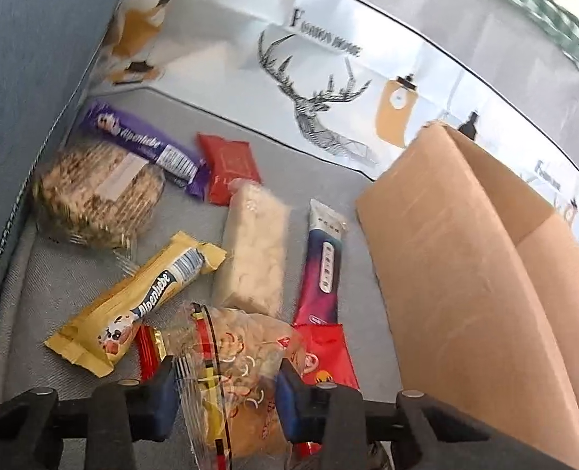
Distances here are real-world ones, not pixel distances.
| the point at column 172, row 227 distance from the point at column 362, row 331 | 16.7 centimetres. |
| estimated depth of the point at column 107, row 187 | 22.6 centimetres. |
| the point at column 476, row 49 observed depth | 57.7 centimetres. |
| the point at column 362, row 331 depth (from camera) | 30.7 centimetres. |
| nearer item, the point at column 219, row 339 vs the point at column 139, row 113 | The point at column 219, row 339. |
| the point at column 172, row 227 or the point at column 17, row 164 farther away | The point at column 172, row 227. |
